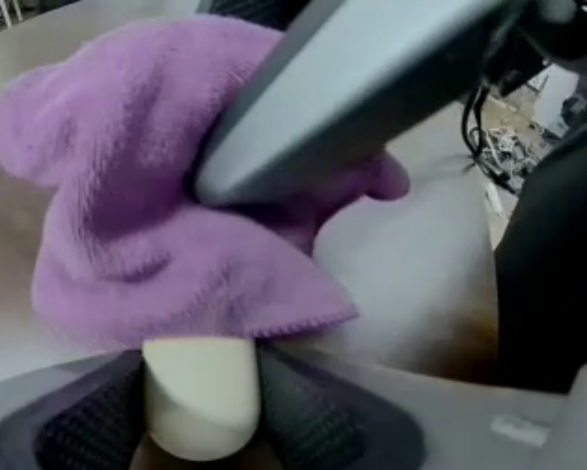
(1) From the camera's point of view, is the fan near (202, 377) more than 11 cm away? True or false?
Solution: False.
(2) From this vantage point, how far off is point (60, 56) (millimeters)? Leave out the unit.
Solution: 231
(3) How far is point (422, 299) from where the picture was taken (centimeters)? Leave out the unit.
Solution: 15.8
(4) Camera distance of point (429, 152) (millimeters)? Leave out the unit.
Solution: 253
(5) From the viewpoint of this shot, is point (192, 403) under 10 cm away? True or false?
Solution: True.
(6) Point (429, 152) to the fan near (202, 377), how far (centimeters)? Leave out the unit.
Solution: 26.1
